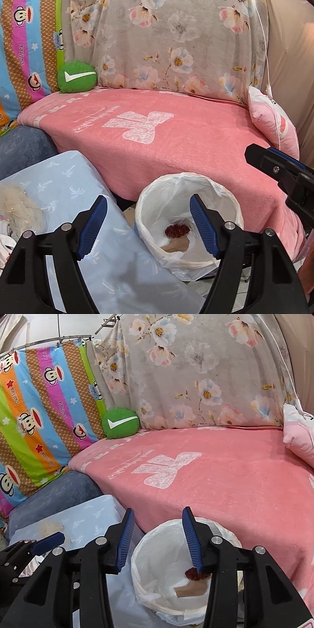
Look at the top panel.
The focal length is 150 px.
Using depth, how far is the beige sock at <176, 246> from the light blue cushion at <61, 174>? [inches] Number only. 17.2
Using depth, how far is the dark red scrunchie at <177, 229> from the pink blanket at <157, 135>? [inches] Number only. 13.2
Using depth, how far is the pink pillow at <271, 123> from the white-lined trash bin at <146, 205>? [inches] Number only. 23.4
